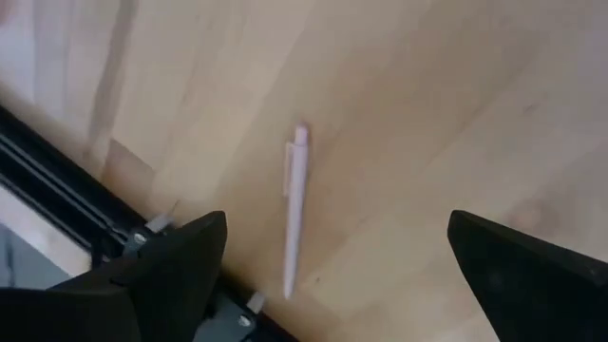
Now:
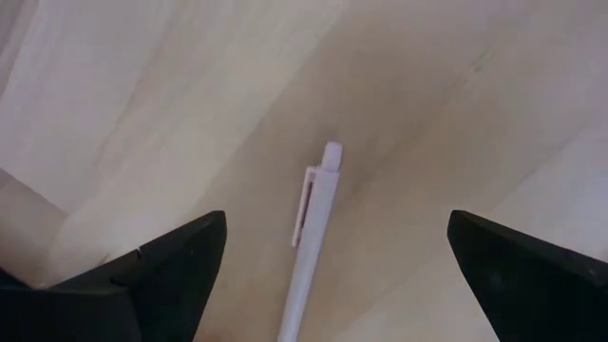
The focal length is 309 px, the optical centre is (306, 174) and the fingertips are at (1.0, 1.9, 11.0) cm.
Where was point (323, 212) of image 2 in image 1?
[300, 173]
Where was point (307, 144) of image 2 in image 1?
[285, 126]
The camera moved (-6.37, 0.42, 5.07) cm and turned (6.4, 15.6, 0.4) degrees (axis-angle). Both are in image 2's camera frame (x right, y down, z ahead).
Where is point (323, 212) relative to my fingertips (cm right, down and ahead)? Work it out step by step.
Match in image 1: (300, 173)
Lens distortion: small
Without the rotation = (300, 173) rotated by (-6.4, -15.6, -0.4) degrees = (213, 209)
Parallax in x = 213 - 323 = -110 px
Pixels from centre = 213 - 306 = -93 px
Depth = (focal length * move right - pixels from centre * move ahead) / parallax = (309 * (-6.37) - (-93) * 5.07) / (-110) = (-1968.33 - (-471.51)) / (-110) = -1496.82 / (-110) = 13.6 cm
Right of the camera = (x - centre x) * depth / focal length = (323 - 306) * 13.6 / 309 = 0.7 cm
Down from the camera = (y - centre y) * depth / focal length = (212 - 174) * 13.6 / 309 = 1.7 cm
Offset = (right, down, depth) - fingertips = (0.7, 1.7, 13.6) - (1.0, 1.9, 11.0) = (-0.3, -0.2, 2.6) cm
Between the fingers? no
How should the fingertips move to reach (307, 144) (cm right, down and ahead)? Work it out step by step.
Match in image 1: (285, 126)
Lens distortion: small
Without the rotation = (285, 126) rotated by (-6.4, -15.6, -0.4) degrees = (197, 160)
Parallax in x = 197 - 307 = -110 px
Pixels from centre = 197 - 306 = -109 px
Depth = (focal length * move right - pixels from centre * move ahead) / parallax = (309 * (-6.37) - (-109) * 5.07) / (-110) = (-1968.33 - (-552.63)) / (-110) = -1415.7 / (-110) = 12.9 cm
Right of the camera = (x - centre x) * depth / focal length = (307 - 306) * 12.9 / 309 = 0.0 cm
Down from the camera = (y - centre y) * depth / focal length = (144 - 174) * 12.9 / 309 = -1.3 cm
Offset = (right, down, depth) - fingertips = (0.0, -1.3, 12.9) - (1.0, 1.9, 11.0) = (-1.0, -3.2, 1.9) cm
Between the fingers? no
